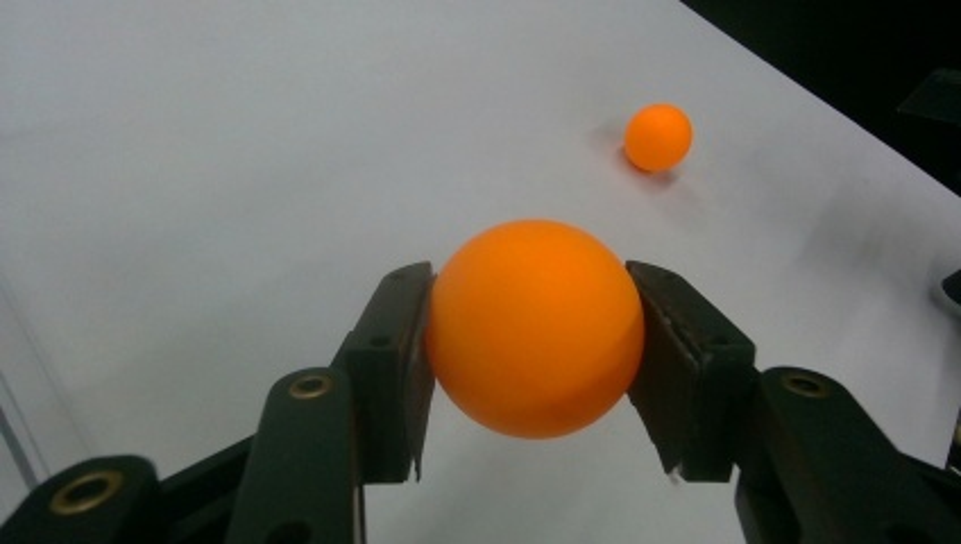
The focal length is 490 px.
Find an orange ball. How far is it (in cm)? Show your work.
Pixel: (658, 134)
Endpoints: (626, 138), (692, 138)
Size in the image = 692 − 626 = 66 px
Physical size ≈ 3.7 cm
Depth = focal length × physical size ÷ size in the image = 490 × 3.7 ÷ 66 = 27.5 cm
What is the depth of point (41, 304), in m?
0.168
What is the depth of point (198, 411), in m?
0.164
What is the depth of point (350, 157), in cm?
24.8
